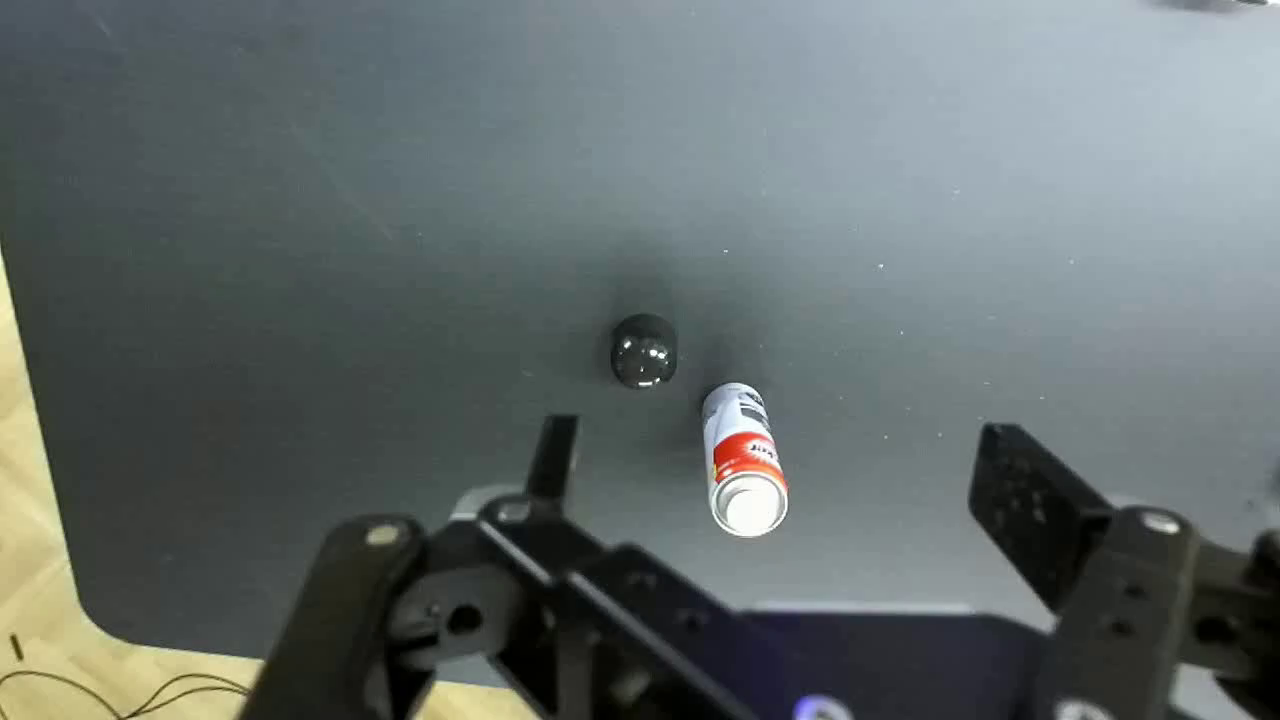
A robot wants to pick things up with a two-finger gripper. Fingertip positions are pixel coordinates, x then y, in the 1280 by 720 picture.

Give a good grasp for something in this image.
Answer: [[602, 377], [686, 321]]

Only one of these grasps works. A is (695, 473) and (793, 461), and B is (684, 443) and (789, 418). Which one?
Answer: A

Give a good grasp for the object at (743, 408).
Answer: [[694, 491], [798, 474]]

